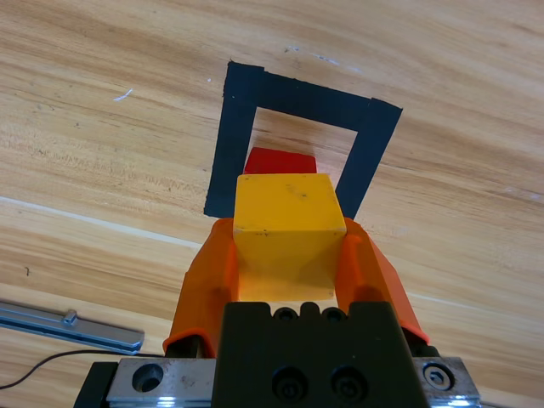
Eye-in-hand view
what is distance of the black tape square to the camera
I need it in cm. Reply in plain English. I'd say 20.9 cm.
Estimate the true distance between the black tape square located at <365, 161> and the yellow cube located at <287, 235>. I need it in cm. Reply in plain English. My estimate is 11.1 cm.
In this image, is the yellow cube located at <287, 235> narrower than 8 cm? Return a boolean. True
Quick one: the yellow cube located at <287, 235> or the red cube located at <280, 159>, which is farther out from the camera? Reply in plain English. That would be the red cube.
